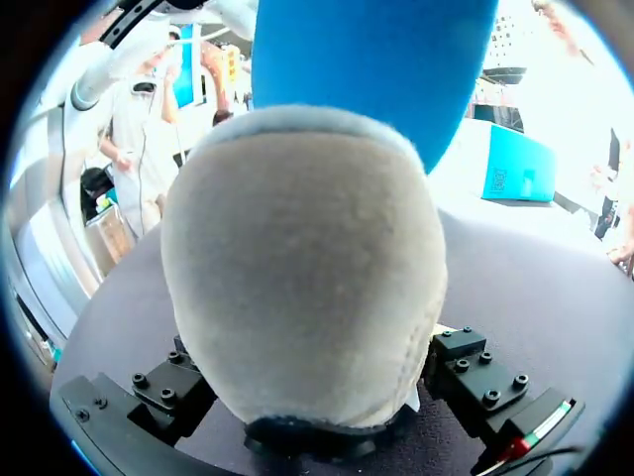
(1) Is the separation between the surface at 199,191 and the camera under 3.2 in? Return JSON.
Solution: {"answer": true}
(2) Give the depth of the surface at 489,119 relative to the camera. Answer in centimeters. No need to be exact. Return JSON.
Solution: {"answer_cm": 362}
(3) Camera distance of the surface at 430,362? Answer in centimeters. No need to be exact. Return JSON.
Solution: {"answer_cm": 7}
